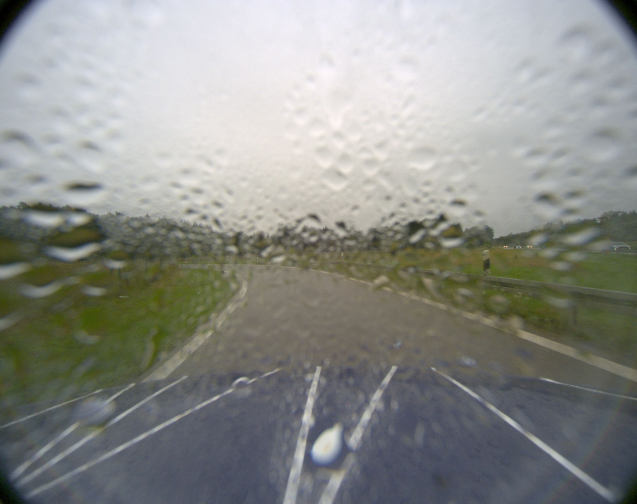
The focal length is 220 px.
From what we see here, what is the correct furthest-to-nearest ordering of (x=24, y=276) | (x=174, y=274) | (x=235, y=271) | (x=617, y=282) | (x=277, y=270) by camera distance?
1. (x=24, y=276)
2. (x=235, y=271)
3. (x=277, y=270)
4. (x=174, y=274)
5. (x=617, y=282)

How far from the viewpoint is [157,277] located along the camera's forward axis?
11.4 metres

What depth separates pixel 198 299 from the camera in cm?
878

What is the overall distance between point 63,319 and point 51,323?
0.23 metres

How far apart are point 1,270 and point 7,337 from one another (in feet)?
148

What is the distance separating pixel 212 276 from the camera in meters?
18.9

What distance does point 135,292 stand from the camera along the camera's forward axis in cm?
800

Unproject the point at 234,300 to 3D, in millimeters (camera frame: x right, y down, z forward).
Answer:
(-3207, 1724, 8376)

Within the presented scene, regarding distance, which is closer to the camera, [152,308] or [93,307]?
[93,307]

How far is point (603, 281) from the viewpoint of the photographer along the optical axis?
7.81 m

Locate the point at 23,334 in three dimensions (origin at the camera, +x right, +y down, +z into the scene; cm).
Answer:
(-605, 163, 457)

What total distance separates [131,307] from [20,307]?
2.17 metres

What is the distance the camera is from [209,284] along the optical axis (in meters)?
14.4

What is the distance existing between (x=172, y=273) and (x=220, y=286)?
542 cm

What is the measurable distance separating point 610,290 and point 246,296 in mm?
11509

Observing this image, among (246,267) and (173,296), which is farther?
(246,267)

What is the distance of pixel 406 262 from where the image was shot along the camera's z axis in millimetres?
19408

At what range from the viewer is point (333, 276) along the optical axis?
1330 centimetres

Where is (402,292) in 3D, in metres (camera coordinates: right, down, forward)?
(2.91, 1.36, 7.91)

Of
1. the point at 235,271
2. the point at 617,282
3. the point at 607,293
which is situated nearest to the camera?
the point at 607,293

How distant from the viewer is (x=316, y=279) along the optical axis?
12.6 m

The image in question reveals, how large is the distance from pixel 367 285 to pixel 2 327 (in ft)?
32.9

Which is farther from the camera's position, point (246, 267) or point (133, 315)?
point (246, 267)
